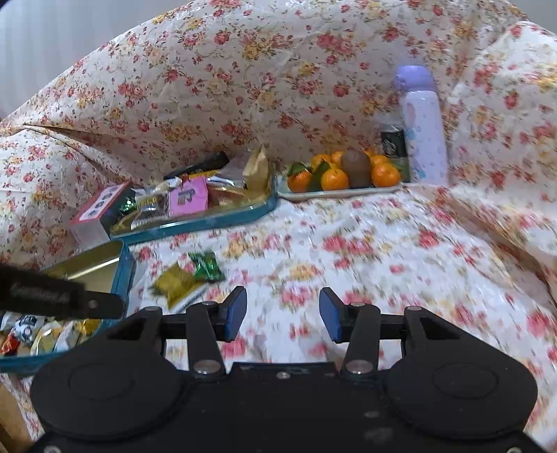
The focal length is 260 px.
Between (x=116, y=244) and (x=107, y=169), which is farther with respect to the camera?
(x=107, y=169)

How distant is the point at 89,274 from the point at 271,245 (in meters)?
0.304

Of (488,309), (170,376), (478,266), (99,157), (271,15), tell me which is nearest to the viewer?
(170,376)

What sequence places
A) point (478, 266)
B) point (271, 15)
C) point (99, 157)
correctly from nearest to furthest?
point (478, 266)
point (271, 15)
point (99, 157)

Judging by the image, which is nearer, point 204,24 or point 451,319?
point 451,319

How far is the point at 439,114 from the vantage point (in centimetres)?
30.9

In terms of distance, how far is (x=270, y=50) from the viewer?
13.72 inches

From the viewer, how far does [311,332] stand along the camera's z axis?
0.641 feet

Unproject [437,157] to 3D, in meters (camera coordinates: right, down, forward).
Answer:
(0.222, -0.103, 0.323)

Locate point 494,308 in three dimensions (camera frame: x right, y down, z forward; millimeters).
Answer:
(176, 68, 158)

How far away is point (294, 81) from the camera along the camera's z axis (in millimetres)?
382

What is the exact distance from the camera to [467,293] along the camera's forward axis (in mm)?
182

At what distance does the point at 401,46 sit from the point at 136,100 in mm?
478

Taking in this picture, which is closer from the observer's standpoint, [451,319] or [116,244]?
[451,319]

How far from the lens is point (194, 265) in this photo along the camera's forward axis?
1.007 ft

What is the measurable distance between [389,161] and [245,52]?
0.298 m

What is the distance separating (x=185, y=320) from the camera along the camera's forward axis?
0.274 feet

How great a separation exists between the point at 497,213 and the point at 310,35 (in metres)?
0.362

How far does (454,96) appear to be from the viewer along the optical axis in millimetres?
312

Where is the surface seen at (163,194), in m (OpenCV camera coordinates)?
(-0.204, -0.056, 0.400)

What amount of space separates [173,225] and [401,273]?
311 millimetres

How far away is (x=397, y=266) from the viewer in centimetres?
23.8

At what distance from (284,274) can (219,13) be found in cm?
43.0
